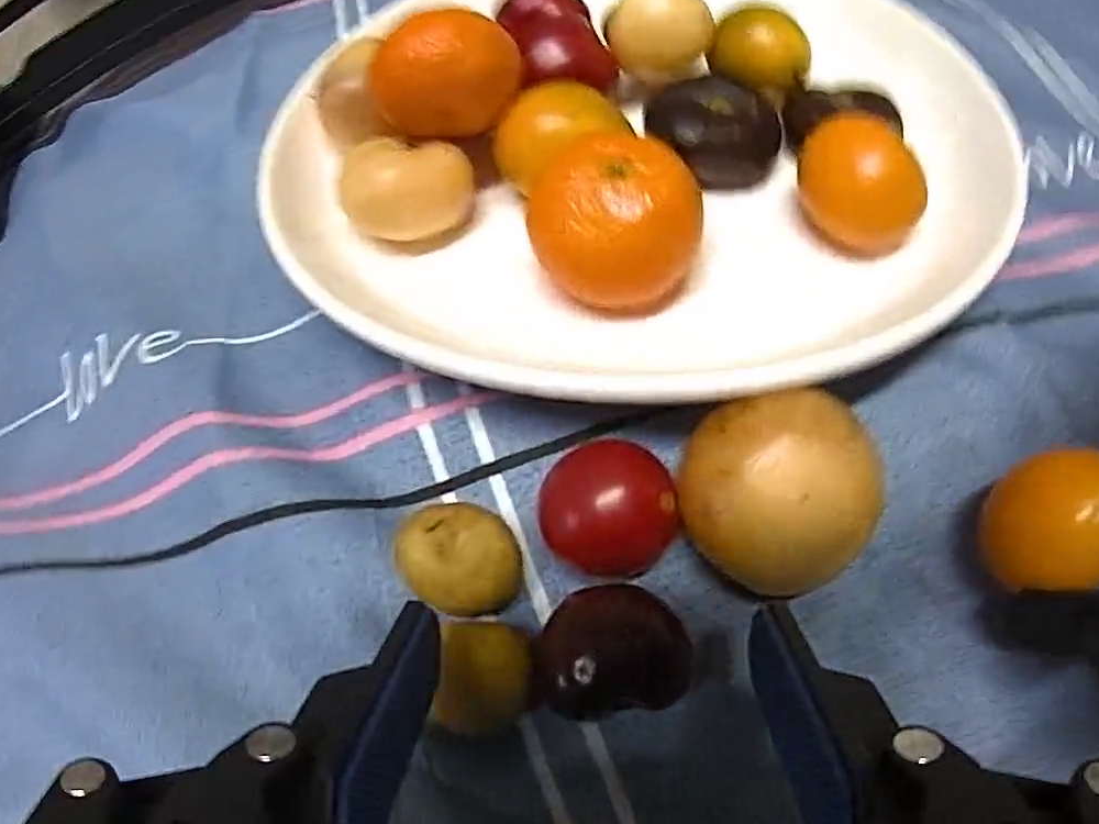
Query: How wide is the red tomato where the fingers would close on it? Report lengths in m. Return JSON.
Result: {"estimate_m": 0.031}
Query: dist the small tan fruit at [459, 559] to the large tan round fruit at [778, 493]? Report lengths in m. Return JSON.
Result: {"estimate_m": 0.068}
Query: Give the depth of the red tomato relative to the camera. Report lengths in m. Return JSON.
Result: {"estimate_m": 0.140}
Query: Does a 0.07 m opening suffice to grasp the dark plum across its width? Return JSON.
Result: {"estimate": true}
